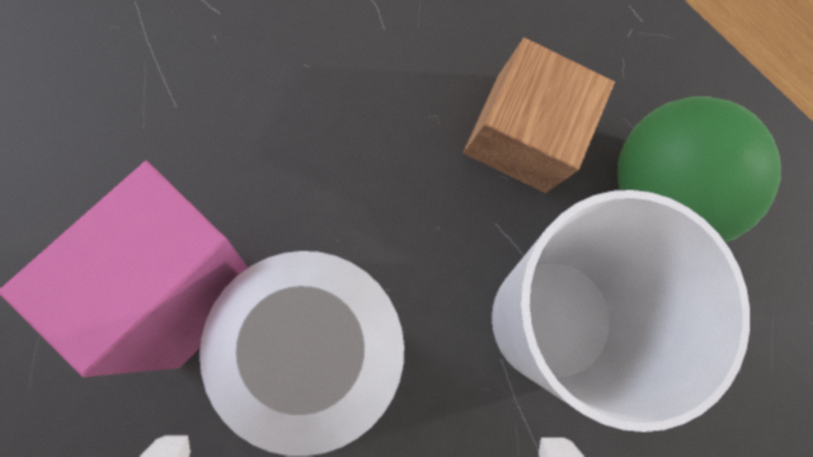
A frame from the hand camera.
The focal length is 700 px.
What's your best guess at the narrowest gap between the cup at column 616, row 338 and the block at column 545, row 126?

2.8 cm.

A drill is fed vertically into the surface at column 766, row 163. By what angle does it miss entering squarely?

25°.

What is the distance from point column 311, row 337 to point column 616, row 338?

22.8 cm.

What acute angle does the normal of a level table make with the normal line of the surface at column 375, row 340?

63°.

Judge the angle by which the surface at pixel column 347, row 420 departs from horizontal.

63°.

